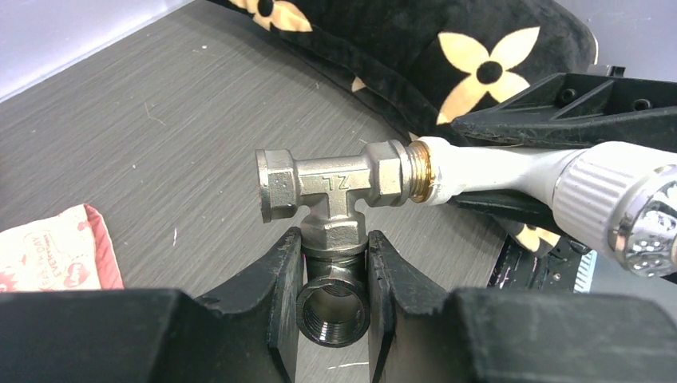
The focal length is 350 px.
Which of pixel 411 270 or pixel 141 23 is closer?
pixel 411 270

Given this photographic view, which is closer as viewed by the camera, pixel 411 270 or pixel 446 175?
pixel 411 270

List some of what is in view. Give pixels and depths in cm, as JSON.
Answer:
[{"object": "white plastic tap", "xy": [511, 171], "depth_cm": 13.7}, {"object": "silvery metal T-fitting", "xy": [331, 191], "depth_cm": 12.2}]

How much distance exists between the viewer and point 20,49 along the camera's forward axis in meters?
0.483

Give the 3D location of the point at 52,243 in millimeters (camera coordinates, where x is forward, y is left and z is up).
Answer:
(381, 320, -56)

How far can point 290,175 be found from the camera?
11.6 cm

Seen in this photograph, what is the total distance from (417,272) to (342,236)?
0.118ft

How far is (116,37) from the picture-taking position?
1.885ft

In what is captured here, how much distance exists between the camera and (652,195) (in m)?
0.093

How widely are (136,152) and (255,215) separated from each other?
0.193 m

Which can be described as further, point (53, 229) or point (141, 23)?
point (141, 23)

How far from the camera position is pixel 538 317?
0.033 metres

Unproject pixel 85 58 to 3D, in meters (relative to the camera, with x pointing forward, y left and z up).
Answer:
(0.542, 0.401, 0.215)

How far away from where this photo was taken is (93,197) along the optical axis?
17.19 inches

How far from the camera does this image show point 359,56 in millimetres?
524

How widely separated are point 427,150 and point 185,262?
0.375m

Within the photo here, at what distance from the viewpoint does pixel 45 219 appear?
395 millimetres

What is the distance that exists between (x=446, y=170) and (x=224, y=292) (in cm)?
9.1
